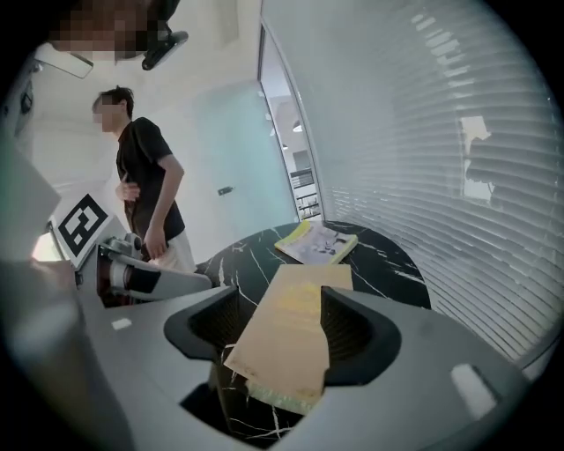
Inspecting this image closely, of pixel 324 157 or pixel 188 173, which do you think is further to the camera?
pixel 188 173

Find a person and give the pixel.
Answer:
(150,194)

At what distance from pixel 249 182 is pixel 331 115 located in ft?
4.158

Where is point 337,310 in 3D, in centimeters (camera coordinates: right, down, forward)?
(3.2, 5.0, 6.4)

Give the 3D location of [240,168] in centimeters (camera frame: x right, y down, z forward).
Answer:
(-50.2, -65.6, 150.2)

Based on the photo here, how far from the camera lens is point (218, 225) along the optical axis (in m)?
1.645

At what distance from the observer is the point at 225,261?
55.1 centimetres

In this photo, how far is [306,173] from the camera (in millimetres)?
1948

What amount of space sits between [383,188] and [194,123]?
1.969m

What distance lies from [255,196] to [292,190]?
0.488m

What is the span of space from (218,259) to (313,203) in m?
1.797

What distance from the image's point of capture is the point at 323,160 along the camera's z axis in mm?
683

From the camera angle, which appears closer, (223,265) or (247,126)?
(223,265)

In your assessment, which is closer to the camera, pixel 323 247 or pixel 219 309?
pixel 219 309

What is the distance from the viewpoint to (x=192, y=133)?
1253 mm

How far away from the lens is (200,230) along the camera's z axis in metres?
1.617

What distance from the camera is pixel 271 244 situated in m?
0.583

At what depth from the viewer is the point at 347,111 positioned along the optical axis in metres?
0.374
